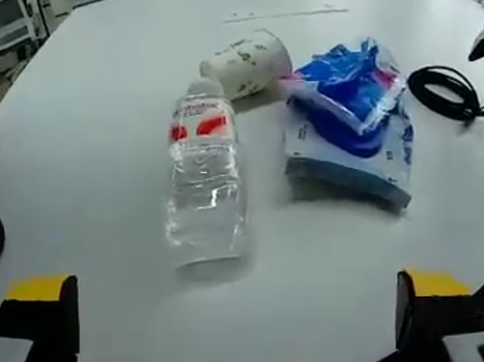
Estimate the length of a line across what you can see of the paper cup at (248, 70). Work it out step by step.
Real size ≈ 5.9 cm
Opposite edges: (232, 43), (260, 90)
Size in pixels = sqrt((260 - 232)^2 + (90 - 43)^2) = 55 px
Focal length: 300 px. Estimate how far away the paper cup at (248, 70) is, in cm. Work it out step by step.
Depth = focal length * real size / size in pixels = 300 * 5.9 / 55 = 32.2 cm
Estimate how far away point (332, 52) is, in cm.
33.9
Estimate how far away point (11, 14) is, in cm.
191.2
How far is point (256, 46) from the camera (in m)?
0.302
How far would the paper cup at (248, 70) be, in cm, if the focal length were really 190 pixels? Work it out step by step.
Depth = focal length * real size / size in pixels = 190 * 5.9 / 55 = 20.4 cm
